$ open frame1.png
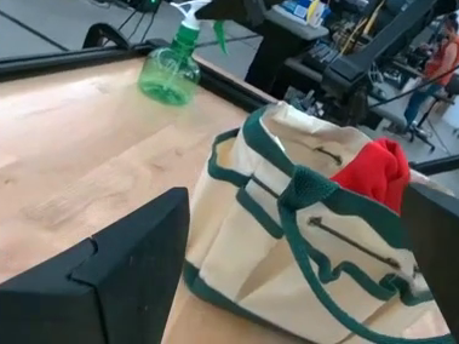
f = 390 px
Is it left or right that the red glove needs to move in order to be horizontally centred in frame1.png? Left
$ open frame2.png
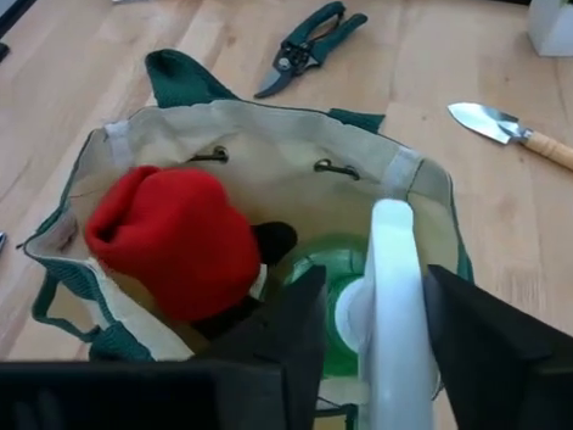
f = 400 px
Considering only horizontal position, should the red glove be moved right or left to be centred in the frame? Right
